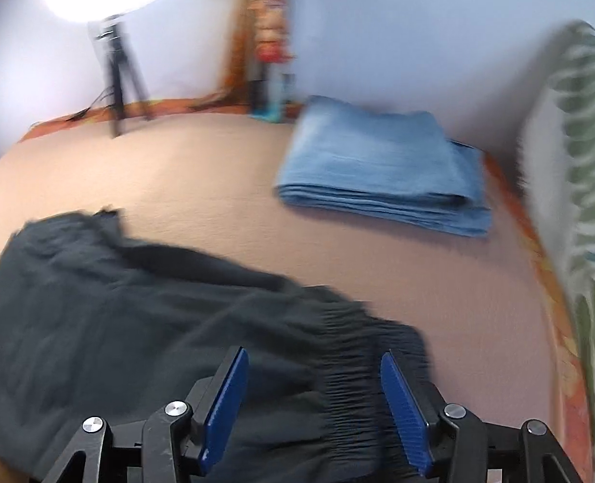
Q: Which has the lower depth value, pixel (154, 361) or the spot located at (213, 182)?
A: pixel (154, 361)
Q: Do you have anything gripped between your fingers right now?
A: No, my blue-padded fingers are spread apart and not gripping anything.
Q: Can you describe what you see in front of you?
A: A dark garment with a ribbed elastic band lies on a beige surface with a patterned orange edge, with blue denim, a small black tripod and a colorful upright object farther back.
Q: Quick one: depth of the dark pants located at (155, 326)?
A: 183 mm
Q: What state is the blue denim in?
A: The blue denim is neatly folded into a flat stack.
